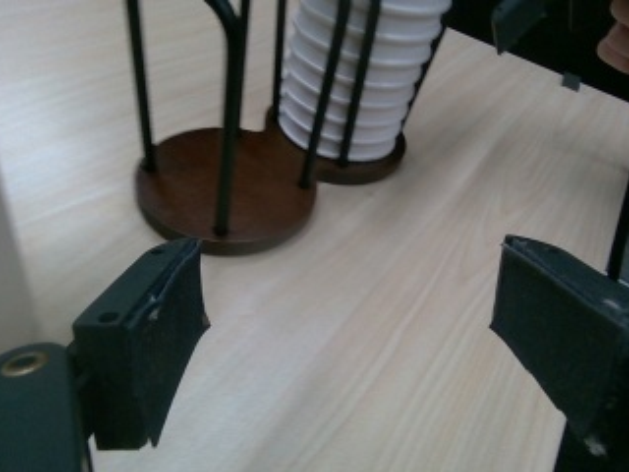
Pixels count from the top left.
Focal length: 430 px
Prompt: ok so the spot at pixel (500, 382) and the spot at pixel (130, 410), which one is further away from the camera in this shot
Answer in JSON.
Response: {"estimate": "spot at pixel (500, 382)"}

Prompt: Distance of the spot at pixel (284, 252) from the lens? In cm, please. Answer in JSON.
Response: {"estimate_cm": 23.8}

Prompt: Find which of the spot at pixel (32, 266) and the spot at pixel (122, 362) lies farther from the camera. Answer in JSON.
Response: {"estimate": "spot at pixel (32, 266)"}

